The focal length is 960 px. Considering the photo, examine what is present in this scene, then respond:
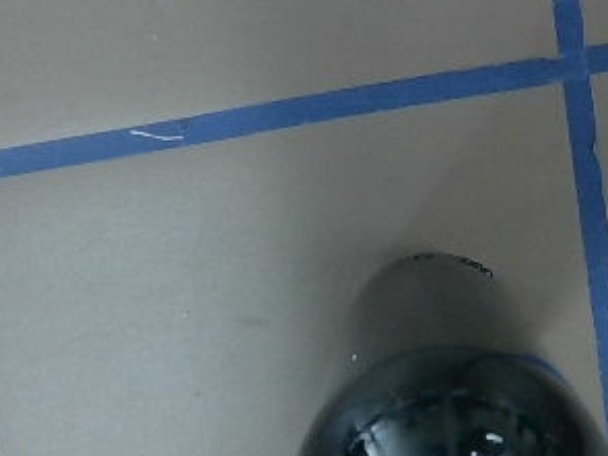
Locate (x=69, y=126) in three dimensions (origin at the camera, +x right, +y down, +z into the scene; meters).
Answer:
(-0.084, -0.036, 0.356)

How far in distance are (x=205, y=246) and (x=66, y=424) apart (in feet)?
0.287

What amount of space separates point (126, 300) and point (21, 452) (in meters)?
0.073

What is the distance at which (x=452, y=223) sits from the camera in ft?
1.138

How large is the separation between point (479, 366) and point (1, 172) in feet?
0.703

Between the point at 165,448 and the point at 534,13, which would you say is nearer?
the point at 534,13

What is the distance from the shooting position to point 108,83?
1.155 feet

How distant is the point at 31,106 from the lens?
356mm

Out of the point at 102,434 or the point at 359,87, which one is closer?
the point at 359,87

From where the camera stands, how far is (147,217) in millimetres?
357

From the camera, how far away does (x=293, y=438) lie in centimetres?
36.3

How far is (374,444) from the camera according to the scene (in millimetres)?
207

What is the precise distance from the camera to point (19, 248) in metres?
0.363

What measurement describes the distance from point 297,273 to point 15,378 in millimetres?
114

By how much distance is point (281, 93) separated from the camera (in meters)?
0.347

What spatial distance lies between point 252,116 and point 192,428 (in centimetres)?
12.0

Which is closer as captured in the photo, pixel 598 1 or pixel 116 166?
pixel 598 1

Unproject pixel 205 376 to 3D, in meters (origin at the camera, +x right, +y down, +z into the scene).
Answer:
(-0.037, 0.056, 0.363)

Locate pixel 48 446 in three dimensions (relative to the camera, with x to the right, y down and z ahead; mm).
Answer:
(-97, 84, 373)

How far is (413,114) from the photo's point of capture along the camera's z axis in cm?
34.3

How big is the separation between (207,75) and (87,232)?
7.3 centimetres
